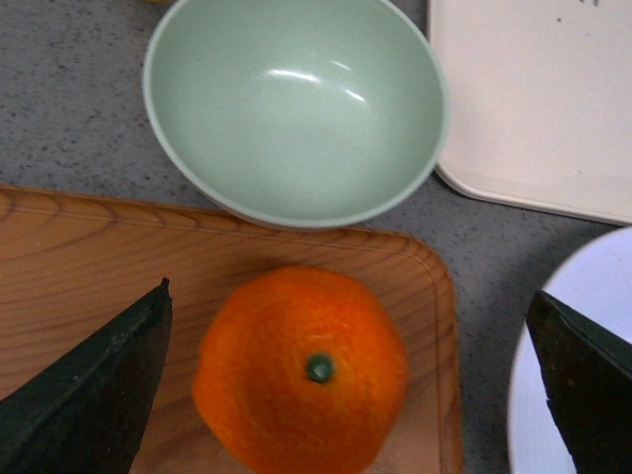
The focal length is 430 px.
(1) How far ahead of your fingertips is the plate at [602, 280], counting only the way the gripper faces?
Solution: 9.0 cm
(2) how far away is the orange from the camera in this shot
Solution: 12.2 cm
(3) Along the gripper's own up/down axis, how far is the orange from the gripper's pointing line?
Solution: down: 3.3 cm
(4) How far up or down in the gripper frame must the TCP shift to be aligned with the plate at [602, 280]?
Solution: down: 6.3 cm
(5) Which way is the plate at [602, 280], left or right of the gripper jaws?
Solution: right
